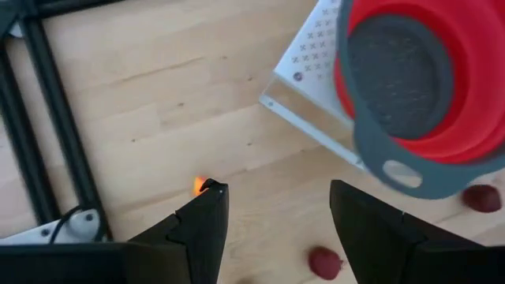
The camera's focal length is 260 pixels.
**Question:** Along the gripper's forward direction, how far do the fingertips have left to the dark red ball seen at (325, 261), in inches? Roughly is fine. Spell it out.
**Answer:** seven inches

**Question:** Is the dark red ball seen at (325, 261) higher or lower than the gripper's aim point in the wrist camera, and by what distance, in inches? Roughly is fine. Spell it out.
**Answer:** down by nine inches

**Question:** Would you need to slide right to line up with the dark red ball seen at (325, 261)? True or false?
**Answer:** true

